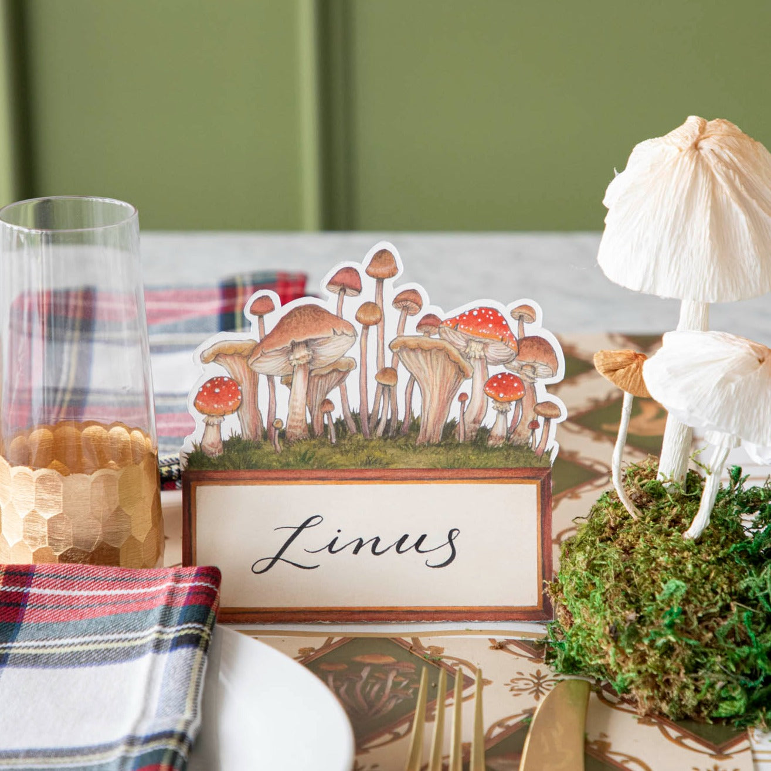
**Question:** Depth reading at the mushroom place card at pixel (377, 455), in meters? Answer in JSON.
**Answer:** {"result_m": 0.422}

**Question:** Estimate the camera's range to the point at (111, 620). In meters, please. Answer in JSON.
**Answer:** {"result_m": 0.380}

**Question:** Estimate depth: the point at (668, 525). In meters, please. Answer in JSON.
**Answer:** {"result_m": 0.385}

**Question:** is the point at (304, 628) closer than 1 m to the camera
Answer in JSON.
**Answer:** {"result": true}

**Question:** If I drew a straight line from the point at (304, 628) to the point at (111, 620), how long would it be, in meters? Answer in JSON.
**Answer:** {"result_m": 0.064}

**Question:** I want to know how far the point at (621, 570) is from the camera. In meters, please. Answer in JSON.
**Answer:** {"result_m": 0.374}

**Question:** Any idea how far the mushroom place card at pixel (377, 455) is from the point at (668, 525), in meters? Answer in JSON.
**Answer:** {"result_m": 0.091}

